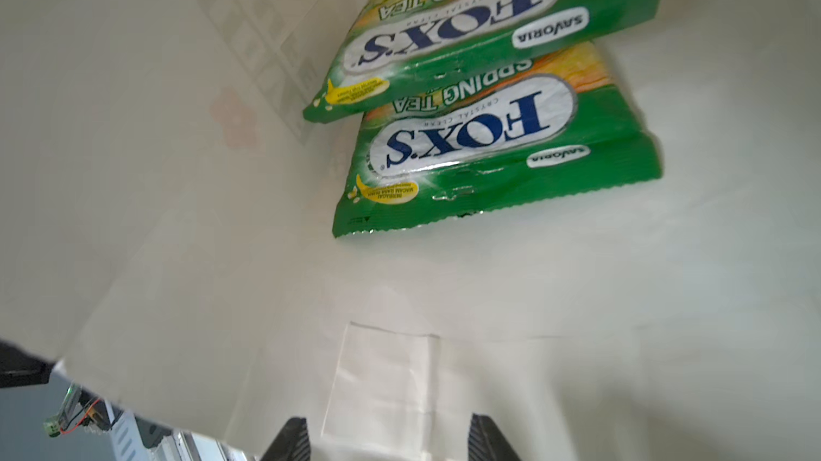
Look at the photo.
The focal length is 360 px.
Is the green packet at pixel (526, 133) positioned to the left or right of the gripper in this frame? Reply in plain English.
Answer:
It's right for the green packet at pixel (526, 133).
Forward gap along the tool axis between gripper tips and the green packet at pixel (526, 133)? I need it in metres. Reply in plain English.
Answer:
0.099 m or so.
Please tell me how far I should go up or down in the end effector's frame to center on the green packet at pixel (526, 133). I need it in metres. Reply in plain English.
Answer:
A correction of 0.050 m up.
